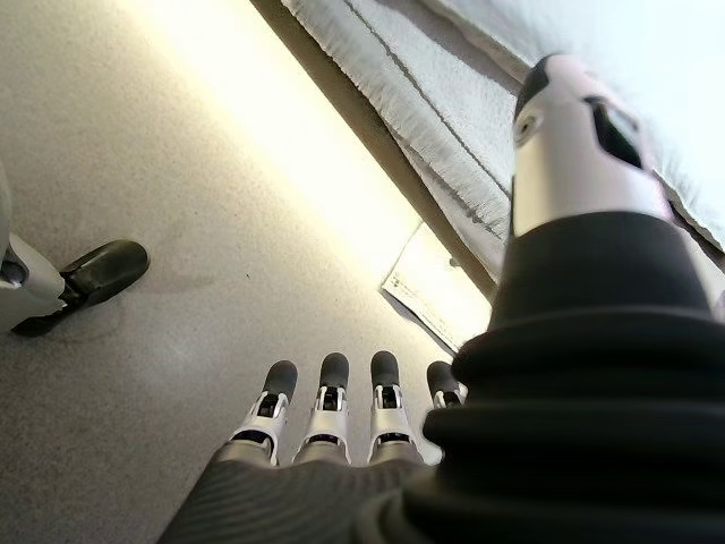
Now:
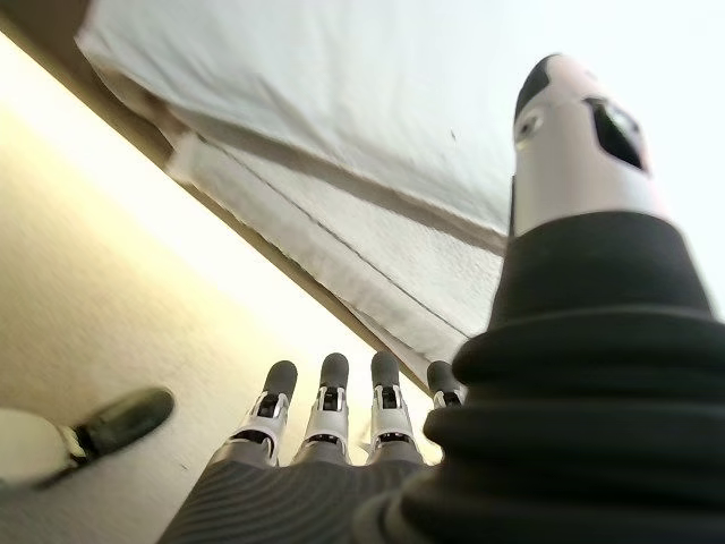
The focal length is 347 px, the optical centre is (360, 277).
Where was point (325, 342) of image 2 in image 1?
[358, 201]
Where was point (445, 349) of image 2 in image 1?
[472, 189]
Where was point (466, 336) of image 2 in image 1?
[491, 176]
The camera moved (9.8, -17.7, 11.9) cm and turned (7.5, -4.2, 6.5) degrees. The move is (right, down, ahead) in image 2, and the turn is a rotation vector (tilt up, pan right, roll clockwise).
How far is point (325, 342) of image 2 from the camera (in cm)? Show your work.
Same point in image 1: (358, 201)
Lens distortion: small
With the camera's turn undone = (358, 201) rotated by (-7.5, 4.2, -6.5) degrees = (377, 247)
Parallax in y = 247 − 342 = -95 px
Pixels from centre = 247 − 277 = -30 px
Depth = (focal length × move down − pixels from centre × move ahead) / parallax = (347 × (-17.7) − (-30) × 11.9) / (-95) = (-6141.9 − (-357)) / (-95) = -5784.9 / (-95) = 60.9 cm
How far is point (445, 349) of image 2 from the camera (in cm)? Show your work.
Same point in image 1: (472, 189)
Lens distortion: small
With the camera's turn undone = (472, 189) rotated by (-7.5, 4.2, -6.5) degrees = (489, 221)
Parallax in y = 221 − 349 = -128 px
Pixels from centre = 221 − 277 = -56 px
Depth = (focal length × move down − pixels from centre × move ahead) / parallax = (347 × (-17.7) − (-56) × 11.9) / (-128) = (-6141.9 − (-666.4)) / (-128) = -5475.5 / (-128) = 42.8 cm
